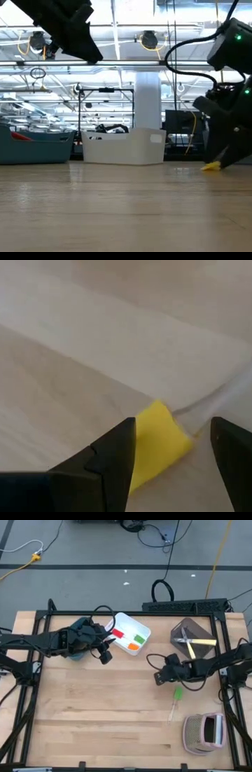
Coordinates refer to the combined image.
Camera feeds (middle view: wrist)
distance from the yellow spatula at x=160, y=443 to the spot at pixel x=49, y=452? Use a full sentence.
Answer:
The distance separating the yellow spatula at x=160, y=443 and the spot at pixel x=49, y=452 is roughly 0.070 metres.
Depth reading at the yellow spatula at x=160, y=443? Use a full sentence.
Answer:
In camera coordinates, the yellow spatula at x=160, y=443 has a depth of 0.111 metres.
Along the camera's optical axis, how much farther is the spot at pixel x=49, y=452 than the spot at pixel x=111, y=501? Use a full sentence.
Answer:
Depth-wise, the spot at pixel x=49, y=452 exceeds the spot at pixel x=111, y=501 by 0.074 metres.
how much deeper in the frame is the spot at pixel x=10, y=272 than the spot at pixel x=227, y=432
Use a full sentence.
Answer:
The depth gap between the spot at pixel x=227, y=432 and the farther spot at pixel x=10, y=272 is 0.106 metres.
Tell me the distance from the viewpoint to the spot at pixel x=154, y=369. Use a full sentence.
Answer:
From the lens, the spot at pixel x=154, y=369 is about 0.124 metres away.
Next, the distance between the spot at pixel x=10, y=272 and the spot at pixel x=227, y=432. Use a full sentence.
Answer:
The straight-line distance between the spot at pixel x=10, y=272 and the spot at pixel x=227, y=432 is 0.199 metres.
